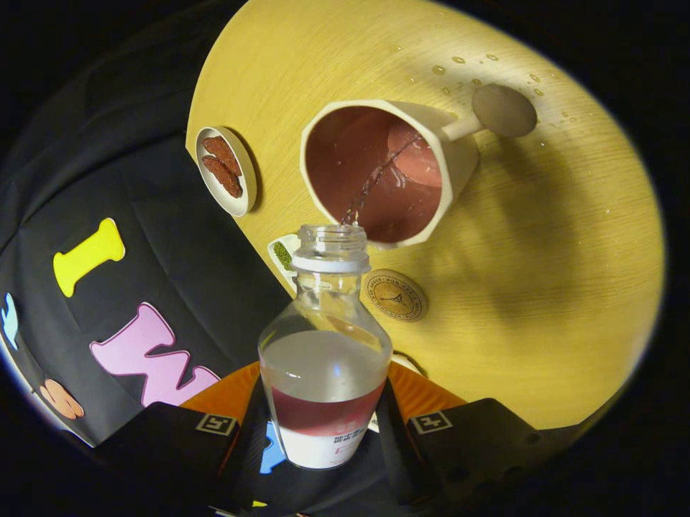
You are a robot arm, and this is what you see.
shallower of the small oval dish located at column 226, row 171 and the round cork coaster located at column 395, row 294 = The round cork coaster
camera range to the cream cup located at column 388, row 169 = 0.164 m
nearer to lens (the spot at column 215, row 221 / the spot at column 284, row 183) = The spot at column 284, row 183
true distance the round cork coaster located at column 395, row 294 to the small oval dish located at column 226, row 171 = 0.367 m
depth order the spot at column 437, row 339 vs the spot at column 293, row 125 - farther = The spot at column 437, row 339
